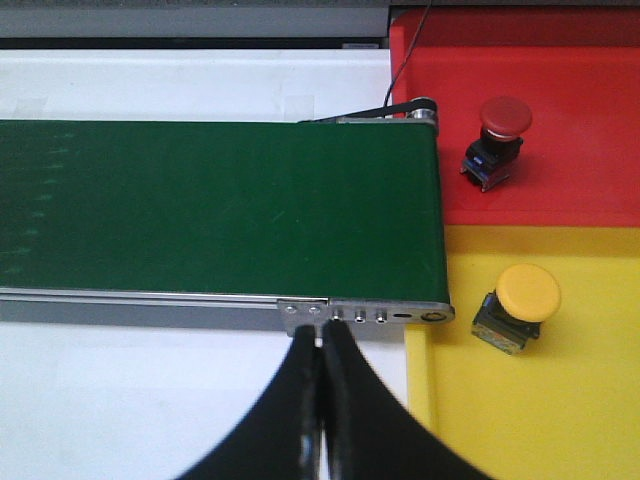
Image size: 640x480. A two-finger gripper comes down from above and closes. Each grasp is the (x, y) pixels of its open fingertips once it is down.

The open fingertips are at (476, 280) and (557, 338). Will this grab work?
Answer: Yes

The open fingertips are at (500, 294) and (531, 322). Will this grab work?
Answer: No

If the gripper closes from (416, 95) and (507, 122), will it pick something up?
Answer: No

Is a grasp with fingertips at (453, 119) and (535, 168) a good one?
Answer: Yes

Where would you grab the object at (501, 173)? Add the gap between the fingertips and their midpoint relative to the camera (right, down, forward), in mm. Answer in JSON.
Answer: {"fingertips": [[459, 129], [535, 151]], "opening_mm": 61, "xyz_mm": [145, -71, 398]}

